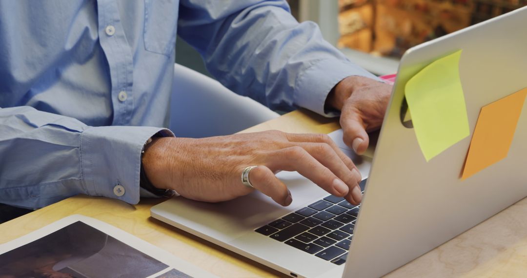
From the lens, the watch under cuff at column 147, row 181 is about 84cm away.
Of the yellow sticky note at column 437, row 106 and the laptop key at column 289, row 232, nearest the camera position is the yellow sticky note.
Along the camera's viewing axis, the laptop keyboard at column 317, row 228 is 77cm out.
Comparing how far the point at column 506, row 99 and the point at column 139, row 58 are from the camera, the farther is the point at column 139, row 58.
